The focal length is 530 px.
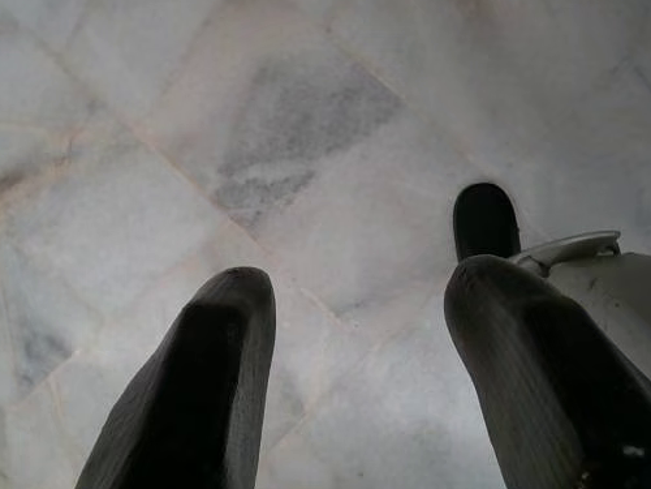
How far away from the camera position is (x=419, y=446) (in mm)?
695

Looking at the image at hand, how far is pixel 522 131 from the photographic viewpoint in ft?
2.098

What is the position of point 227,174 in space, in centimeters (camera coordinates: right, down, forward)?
(-13.0, -9.3, 70.4)

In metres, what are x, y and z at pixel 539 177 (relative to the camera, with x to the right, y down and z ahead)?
(0.259, -0.080, 0.641)

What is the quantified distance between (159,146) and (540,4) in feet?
1.684

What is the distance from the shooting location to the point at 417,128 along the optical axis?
657 mm

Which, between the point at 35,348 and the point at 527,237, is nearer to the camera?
the point at 527,237

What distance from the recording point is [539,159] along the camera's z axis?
2.096ft

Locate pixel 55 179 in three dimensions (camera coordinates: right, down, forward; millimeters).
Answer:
(-385, -93, 753)

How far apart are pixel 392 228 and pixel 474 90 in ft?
0.641

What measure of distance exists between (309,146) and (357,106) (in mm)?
79

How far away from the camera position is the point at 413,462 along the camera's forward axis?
699 millimetres

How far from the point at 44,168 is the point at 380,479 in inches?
25.11

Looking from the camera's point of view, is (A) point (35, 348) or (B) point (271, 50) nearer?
(B) point (271, 50)

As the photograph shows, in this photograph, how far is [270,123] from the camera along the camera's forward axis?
2.256ft

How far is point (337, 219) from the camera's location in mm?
684

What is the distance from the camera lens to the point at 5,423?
32.21 inches

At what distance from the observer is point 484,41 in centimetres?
63.9

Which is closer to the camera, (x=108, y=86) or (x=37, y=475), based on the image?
(x=108, y=86)

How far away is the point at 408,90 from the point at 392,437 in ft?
1.470

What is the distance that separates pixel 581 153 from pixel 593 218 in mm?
80
